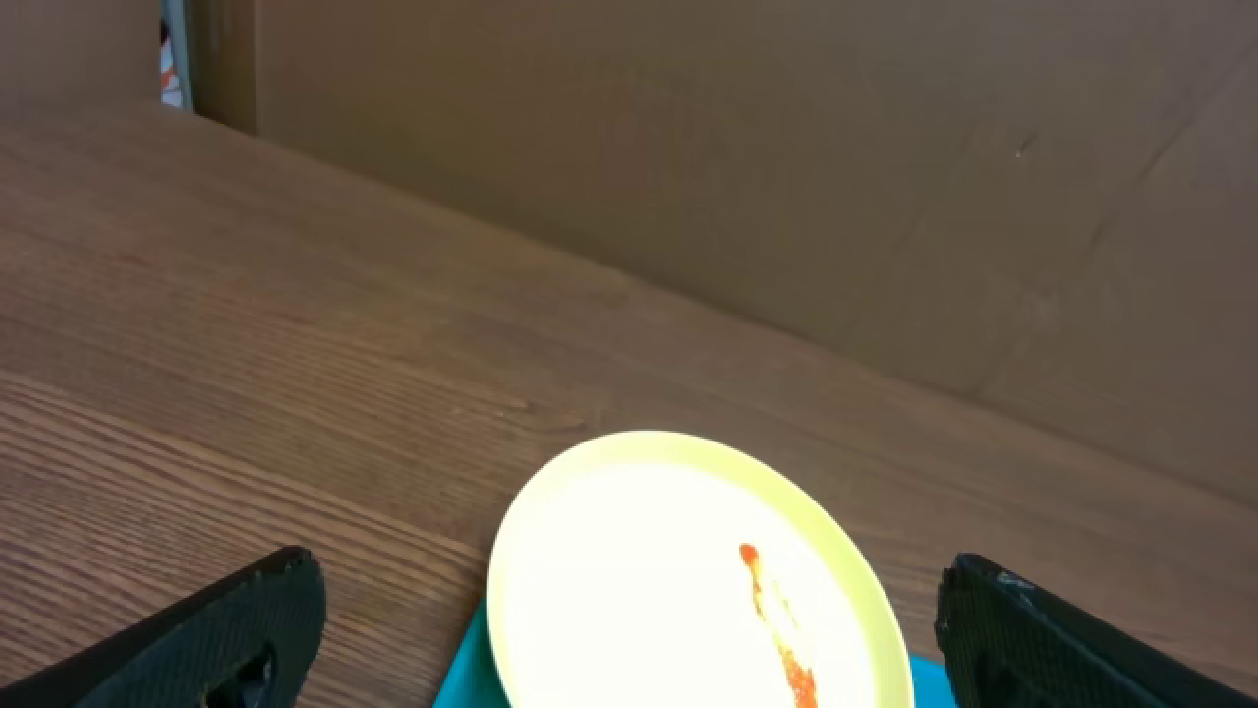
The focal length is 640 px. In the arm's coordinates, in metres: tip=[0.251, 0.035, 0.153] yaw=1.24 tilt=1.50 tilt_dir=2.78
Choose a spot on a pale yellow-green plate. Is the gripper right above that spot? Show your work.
Pale yellow-green plate: pixel (631, 626)
Spot straight below the gripper: below the picture
Gap right in the picture: about 0.054 m
Gap up in the picture: about 0.114 m
Picture right, in the arm's axes = (cos(yaw), sin(yaw)) = (cos(1.24), sin(1.24)) = (0.325, 0.946)
Picture up, in the arm's axes = (-sin(yaw), cos(yaw)) = (-0.946, 0.325)
Move = gap right * picture right + gap up * picture up = 0.054 * (0.325, 0.946) + 0.114 * (-0.946, 0.325) = (-0.090, 0.088) m
New position = tip + move = (0.251, 0.035) + (-0.090, 0.088) = (0.161, 0.123) m
Distance to move = sqrt((-0.090)^2 + 0.088^2) = 0.126 m
Lined up (within 0.02 m)? 0.126 >= 0.02, so no
